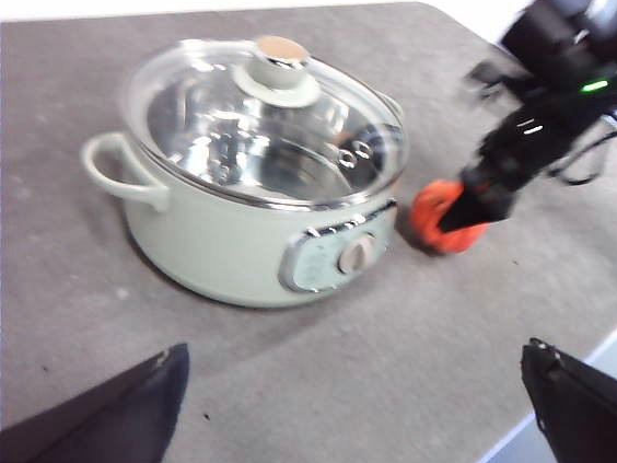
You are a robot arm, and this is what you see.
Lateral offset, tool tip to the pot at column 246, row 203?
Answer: left by 0.077 m
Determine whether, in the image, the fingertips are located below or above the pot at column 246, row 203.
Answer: below
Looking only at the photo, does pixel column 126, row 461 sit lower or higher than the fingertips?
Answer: lower
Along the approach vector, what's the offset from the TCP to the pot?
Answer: 0.222 m
